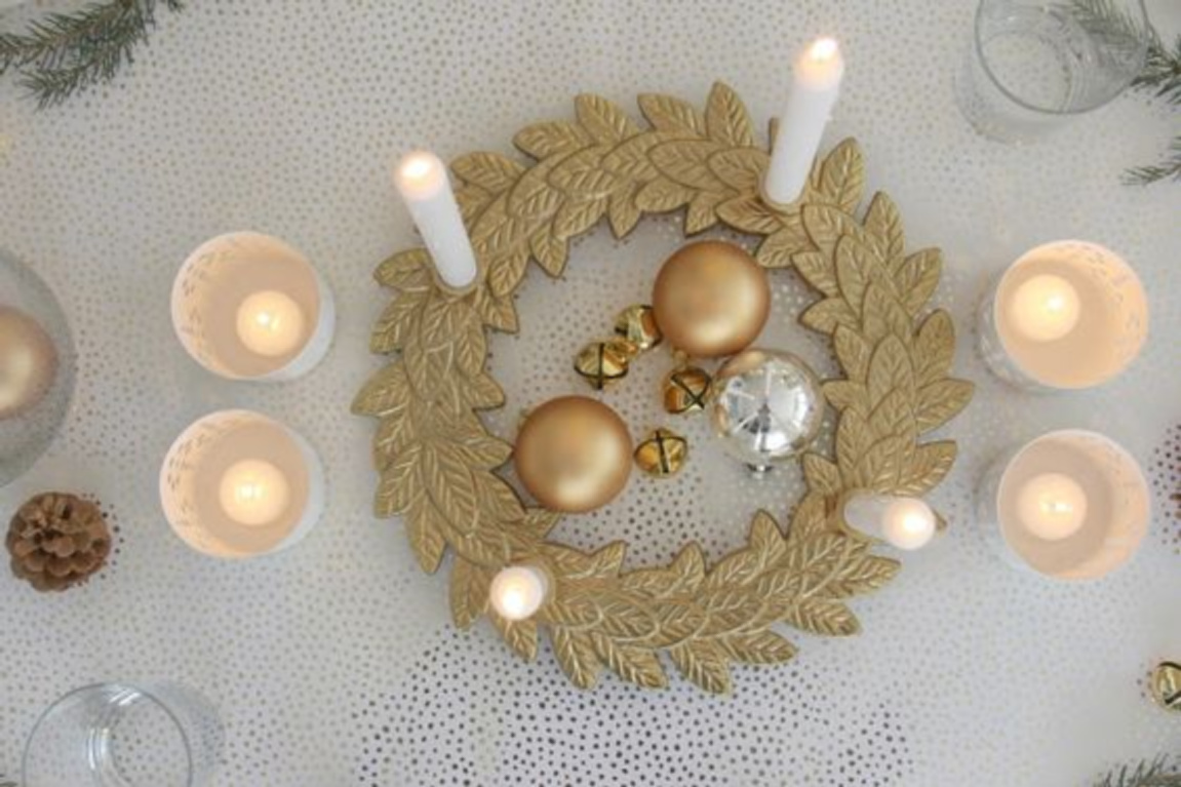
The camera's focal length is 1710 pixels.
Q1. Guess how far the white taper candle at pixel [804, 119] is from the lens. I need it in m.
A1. 0.778 m.

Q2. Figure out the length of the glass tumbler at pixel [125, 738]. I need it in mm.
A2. 98 mm.

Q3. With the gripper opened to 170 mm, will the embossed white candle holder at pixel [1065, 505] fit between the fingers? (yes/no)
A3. Yes.

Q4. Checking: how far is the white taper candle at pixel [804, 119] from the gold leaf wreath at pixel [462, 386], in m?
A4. 0.218 m.

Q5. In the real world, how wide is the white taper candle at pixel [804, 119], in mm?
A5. 21 mm.

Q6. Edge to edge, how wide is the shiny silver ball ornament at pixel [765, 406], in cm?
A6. 6.0 cm.

